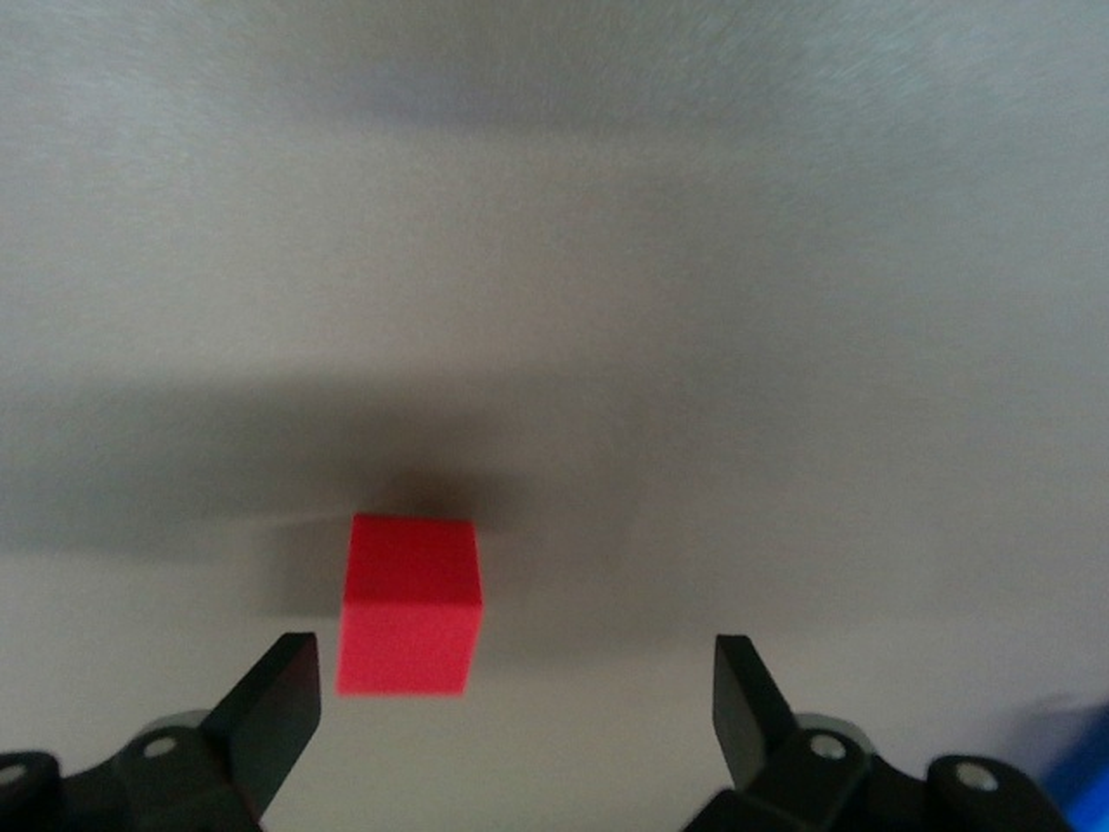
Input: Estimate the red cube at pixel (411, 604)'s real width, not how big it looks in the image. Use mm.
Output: Roughly 34 mm.
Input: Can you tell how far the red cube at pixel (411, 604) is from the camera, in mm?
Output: 164 mm or so.
